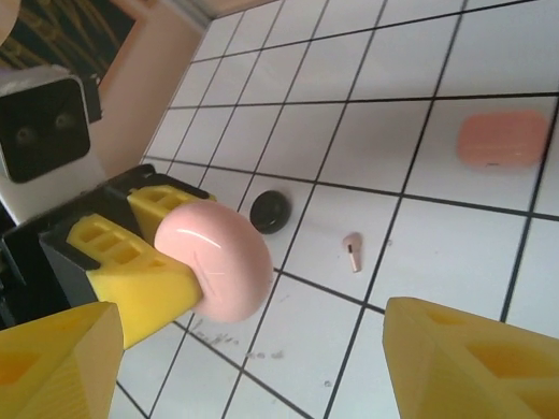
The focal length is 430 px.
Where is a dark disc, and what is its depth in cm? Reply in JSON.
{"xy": [270, 210], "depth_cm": 45.5}
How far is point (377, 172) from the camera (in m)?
0.403
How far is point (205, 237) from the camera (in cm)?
14.7
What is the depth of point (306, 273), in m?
0.407
